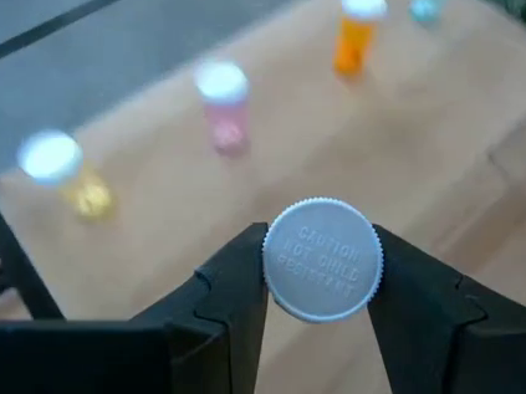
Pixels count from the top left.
Query: If the pink white-capped bottle @ 223,83 were pushed straight toward the orange bottle @ 363,3, which way would it move from the camera's view, right or left?
a) left b) right
Result: b) right
Query: A curtain drawn sideways across the camera's view hides the yellow bottle @ 54,164 sooner than the orange bottle @ 363,3. Was it drawn from the right or left?
a) right b) left
Result: b) left
Query: Trimming the picture strip by strip from its top, does the pink white-capped bottle @ 223,83 survive longer than the yellow bottle @ 54,164?
a) yes b) no
Result: b) no
Query: A lid slides in horizontally and hides the pink white-capped bottle @ 223,83 only after hiding the yellow bottle @ 54,164. From which side of the image does it enter: right or left?
a) right b) left
Result: b) left
